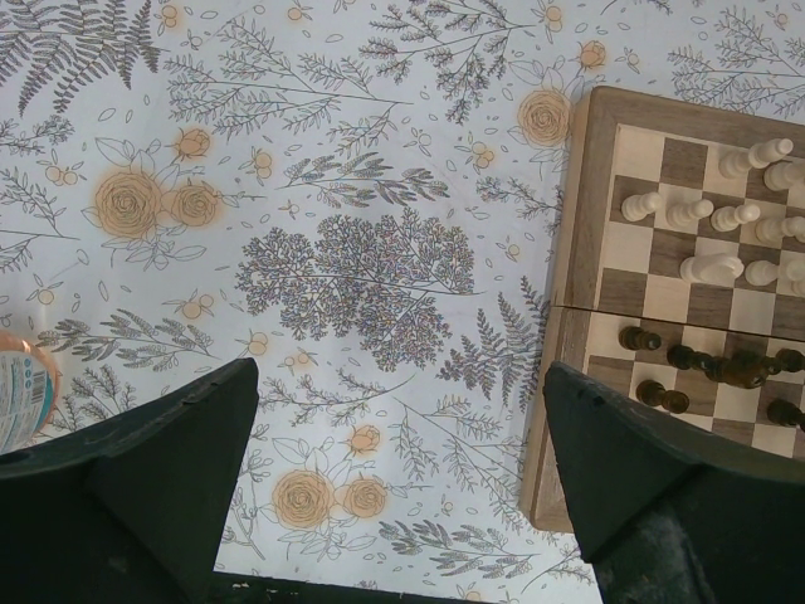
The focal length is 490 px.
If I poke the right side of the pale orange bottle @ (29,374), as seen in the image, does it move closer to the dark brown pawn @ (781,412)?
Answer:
no
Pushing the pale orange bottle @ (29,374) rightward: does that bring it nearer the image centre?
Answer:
yes
